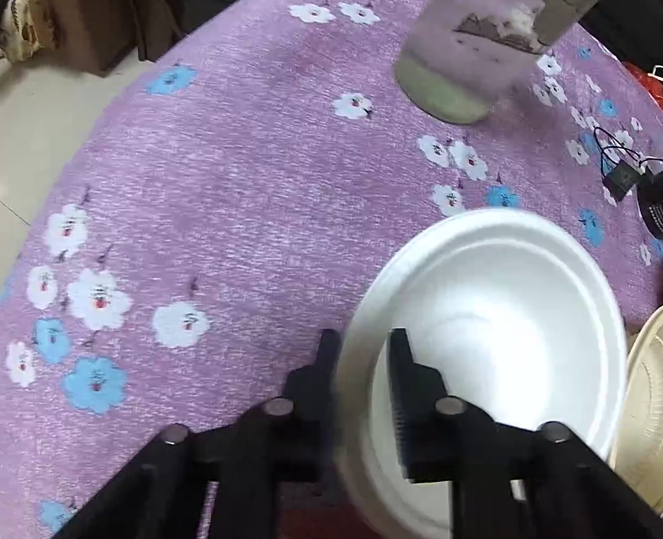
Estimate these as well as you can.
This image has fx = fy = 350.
Q1. In this picture, how far from the camera is the spot at (432, 216)? [centimeters] Just the number.
A1. 15.6

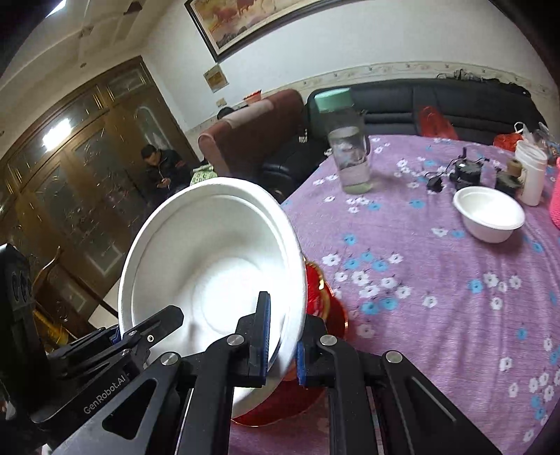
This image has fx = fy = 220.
Q2. In this picture, how far from the camera is the spot at (267, 301)? [centimeters] Just the number.
A2. 10.8

